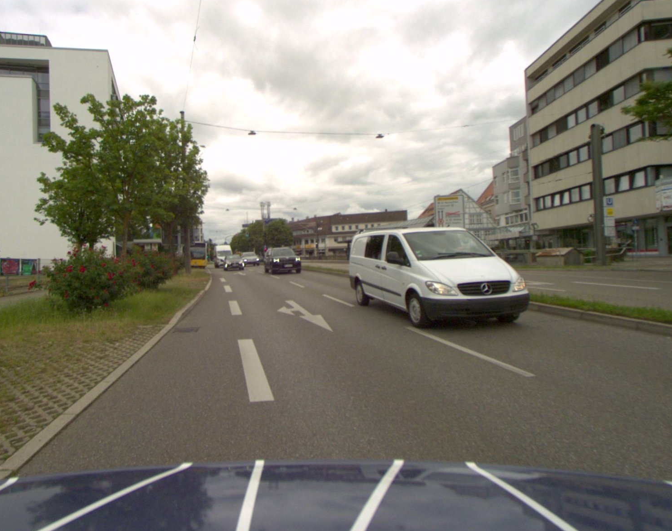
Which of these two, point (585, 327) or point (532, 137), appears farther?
point (532, 137)

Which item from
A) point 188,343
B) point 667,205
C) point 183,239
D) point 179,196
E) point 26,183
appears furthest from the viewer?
point 26,183

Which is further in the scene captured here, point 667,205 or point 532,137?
point 532,137

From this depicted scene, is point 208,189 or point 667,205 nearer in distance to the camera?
point 208,189

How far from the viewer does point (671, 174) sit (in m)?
38.0

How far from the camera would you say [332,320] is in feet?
31.7

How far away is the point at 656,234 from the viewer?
40259 mm

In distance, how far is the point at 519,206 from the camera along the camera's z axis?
5968 centimetres

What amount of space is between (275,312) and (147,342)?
419 centimetres

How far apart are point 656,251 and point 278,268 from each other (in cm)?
3325

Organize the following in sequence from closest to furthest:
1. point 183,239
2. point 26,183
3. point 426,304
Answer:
point 426,304
point 183,239
point 26,183

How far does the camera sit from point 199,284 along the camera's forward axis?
20.0 metres

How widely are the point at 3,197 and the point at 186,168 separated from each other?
28811mm

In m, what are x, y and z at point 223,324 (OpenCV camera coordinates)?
(-2.68, 1.37, 9.21)

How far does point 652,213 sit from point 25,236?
56076 millimetres

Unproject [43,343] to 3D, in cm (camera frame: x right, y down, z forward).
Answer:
(-542, 146, 673)

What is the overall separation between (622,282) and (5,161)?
50551 millimetres

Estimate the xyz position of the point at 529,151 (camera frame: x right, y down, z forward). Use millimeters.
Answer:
(23130, -14300, 56597)

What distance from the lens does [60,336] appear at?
7.29m

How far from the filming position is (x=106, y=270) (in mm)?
8924

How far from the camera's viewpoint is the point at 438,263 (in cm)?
879

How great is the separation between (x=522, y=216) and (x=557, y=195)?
1003 centimetres

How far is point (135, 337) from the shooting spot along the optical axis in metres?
7.53
